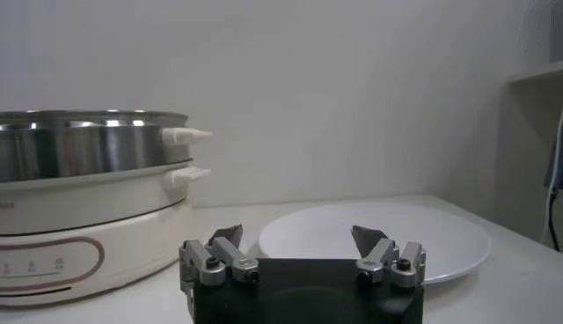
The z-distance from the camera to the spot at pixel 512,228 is 0.790 metres.
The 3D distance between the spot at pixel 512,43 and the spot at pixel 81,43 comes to 1.111 metres.
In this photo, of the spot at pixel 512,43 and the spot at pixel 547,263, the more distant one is the spot at pixel 512,43.
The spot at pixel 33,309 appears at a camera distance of 0.331 metres.
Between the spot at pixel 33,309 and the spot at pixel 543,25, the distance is 1.145 metres.
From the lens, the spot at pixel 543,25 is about 0.726 metres away.
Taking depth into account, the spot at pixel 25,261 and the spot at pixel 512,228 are 1.033 metres apart.
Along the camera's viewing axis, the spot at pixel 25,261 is 0.313 metres out.
